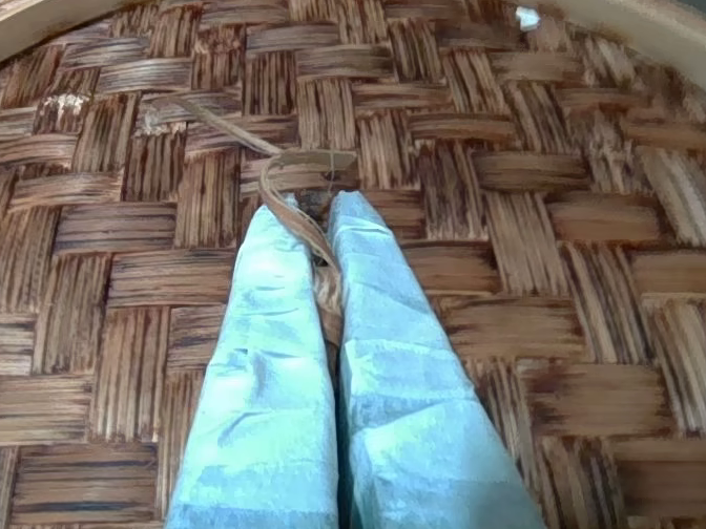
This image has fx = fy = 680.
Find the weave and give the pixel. (19, 358)
